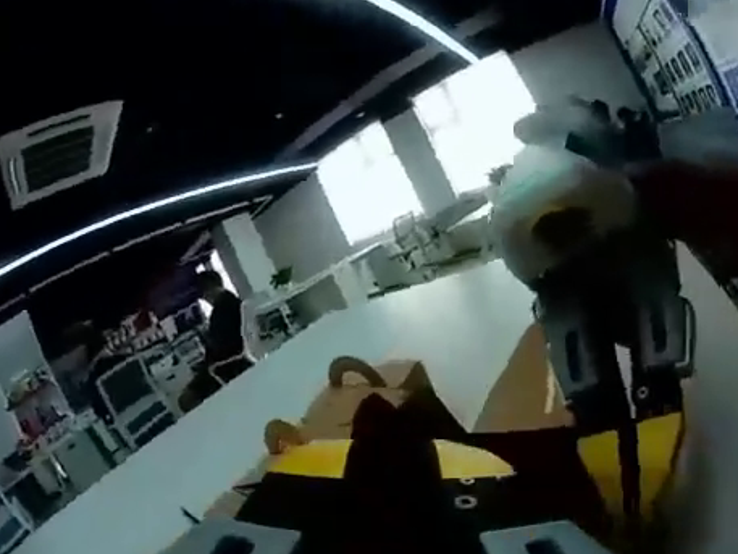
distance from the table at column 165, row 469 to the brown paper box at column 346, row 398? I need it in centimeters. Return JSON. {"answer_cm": 51.3}
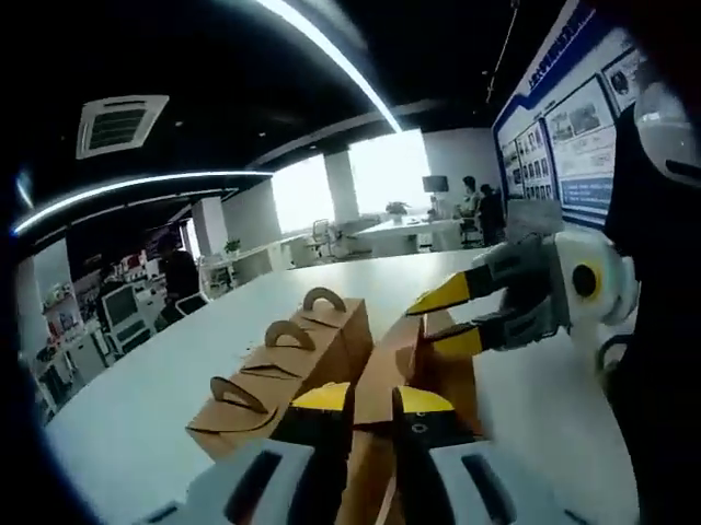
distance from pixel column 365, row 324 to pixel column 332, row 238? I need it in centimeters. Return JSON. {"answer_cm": 447.5}
